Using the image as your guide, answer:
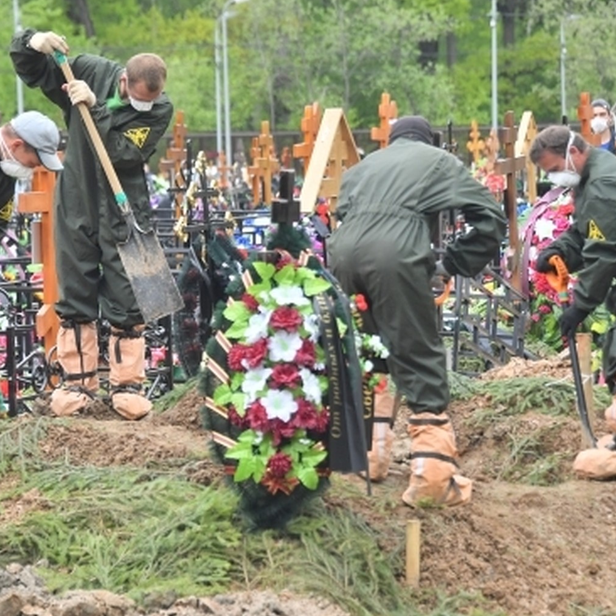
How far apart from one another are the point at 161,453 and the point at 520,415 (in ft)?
13.1

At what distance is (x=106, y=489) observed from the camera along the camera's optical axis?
52.5 ft

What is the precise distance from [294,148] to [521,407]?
13.0m

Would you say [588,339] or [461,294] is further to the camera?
[461,294]

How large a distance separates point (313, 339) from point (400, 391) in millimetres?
2413

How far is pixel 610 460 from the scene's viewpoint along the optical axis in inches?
715

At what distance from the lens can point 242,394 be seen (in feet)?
46.3

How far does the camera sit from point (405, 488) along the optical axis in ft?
55.4

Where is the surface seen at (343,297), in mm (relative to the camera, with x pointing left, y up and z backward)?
(-141, 41, -14508)

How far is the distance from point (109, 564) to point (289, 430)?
89cm

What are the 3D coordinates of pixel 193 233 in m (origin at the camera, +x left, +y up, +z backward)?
(0.71, 0.47, -23.06)

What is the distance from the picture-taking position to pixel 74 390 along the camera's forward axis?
2000cm

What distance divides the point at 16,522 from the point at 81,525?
0.32 metres

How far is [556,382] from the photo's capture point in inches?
839

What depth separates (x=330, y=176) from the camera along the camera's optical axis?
25.8m

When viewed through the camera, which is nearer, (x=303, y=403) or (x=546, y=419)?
(x=303, y=403)

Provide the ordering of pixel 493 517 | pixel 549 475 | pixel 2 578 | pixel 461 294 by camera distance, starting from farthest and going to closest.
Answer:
pixel 461 294, pixel 549 475, pixel 493 517, pixel 2 578

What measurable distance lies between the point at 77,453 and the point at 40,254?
16.4ft

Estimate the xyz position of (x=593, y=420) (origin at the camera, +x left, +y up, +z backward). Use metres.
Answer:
(-1.53, -0.60, -19.72)

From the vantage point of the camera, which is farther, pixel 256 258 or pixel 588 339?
pixel 588 339

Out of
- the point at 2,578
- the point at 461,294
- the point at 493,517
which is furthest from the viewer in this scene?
the point at 461,294

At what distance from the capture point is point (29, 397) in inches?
868

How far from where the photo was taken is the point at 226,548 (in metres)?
14.1
